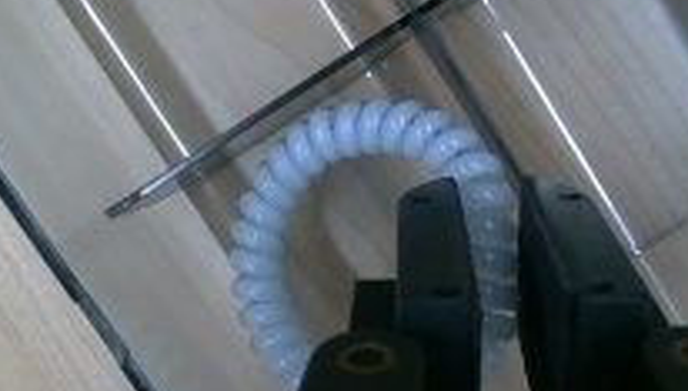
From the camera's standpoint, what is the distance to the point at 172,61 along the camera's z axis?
0.14 m

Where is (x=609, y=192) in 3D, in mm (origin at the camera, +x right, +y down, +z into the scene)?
(52, -1, 137)

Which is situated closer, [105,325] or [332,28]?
[105,325]

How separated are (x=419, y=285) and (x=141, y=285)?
88 mm

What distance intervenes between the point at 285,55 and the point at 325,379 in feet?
0.28

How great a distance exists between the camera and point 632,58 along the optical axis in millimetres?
133

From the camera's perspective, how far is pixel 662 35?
0.13 meters

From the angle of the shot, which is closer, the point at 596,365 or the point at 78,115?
the point at 596,365

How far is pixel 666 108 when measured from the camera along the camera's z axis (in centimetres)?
13.4

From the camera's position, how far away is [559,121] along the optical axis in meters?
0.14

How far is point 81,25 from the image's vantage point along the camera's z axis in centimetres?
14.2

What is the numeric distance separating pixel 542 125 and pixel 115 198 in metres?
0.08

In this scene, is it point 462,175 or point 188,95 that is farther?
point 188,95

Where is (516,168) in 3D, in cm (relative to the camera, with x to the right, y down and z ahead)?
(3.4, -0.5, 13.8)

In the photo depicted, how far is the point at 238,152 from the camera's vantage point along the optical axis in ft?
0.46

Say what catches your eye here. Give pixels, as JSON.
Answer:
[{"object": "white coil ring", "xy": [295, 225]}]

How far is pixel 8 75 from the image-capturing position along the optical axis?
14.5cm

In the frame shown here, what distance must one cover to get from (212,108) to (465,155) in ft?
0.20
